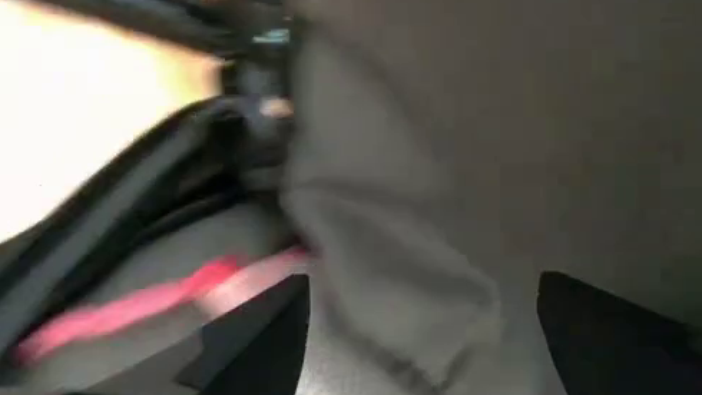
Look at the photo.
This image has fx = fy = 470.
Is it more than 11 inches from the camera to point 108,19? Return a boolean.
true

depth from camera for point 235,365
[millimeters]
around 65 millimeters

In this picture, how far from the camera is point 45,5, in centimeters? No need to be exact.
around 37 centimeters

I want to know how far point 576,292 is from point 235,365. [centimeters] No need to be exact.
around 6 centimeters

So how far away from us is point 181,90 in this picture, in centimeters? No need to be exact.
around 40 centimeters

